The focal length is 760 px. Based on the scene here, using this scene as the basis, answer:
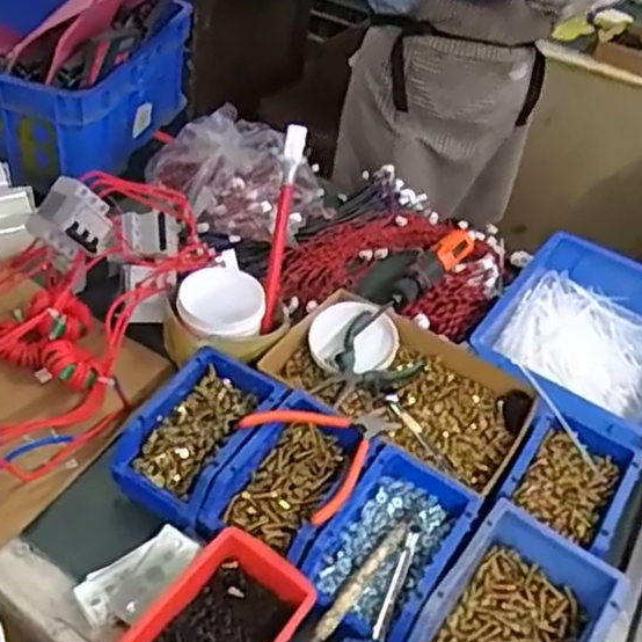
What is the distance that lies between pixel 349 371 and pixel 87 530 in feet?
1.011

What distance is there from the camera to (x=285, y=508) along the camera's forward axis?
28.34 inches

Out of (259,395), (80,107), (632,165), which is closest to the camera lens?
(259,395)

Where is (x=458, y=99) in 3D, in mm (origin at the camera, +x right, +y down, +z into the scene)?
(241, -392, 1333)

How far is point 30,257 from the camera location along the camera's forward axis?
0.873 m

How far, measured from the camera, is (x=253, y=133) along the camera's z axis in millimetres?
1040

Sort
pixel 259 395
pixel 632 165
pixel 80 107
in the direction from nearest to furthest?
pixel 259 395, pixel 80 107, pixel 632 165

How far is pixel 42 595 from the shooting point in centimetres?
66.2

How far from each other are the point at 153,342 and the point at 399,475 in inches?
12.89

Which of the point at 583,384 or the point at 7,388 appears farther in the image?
the point at 583,384

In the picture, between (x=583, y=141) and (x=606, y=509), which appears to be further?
(x=583, y=141)

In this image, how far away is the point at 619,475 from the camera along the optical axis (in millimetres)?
781

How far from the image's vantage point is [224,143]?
104.9 cm

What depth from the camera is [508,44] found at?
1318 mm

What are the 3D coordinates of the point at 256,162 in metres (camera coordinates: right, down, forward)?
(-0.088, -0.217, 1.025)

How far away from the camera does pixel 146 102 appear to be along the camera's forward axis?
1226 millimetres

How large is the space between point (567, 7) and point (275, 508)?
32.97 inches

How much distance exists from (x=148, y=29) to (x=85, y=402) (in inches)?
26.98

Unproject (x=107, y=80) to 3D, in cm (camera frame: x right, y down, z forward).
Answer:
(-31.2, -35.0, 106.9)

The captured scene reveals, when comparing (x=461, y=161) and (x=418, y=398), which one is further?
(x=461, y=161)

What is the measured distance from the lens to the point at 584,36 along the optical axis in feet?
5.665

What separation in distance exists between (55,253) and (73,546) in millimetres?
345

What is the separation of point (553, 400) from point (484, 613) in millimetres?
243
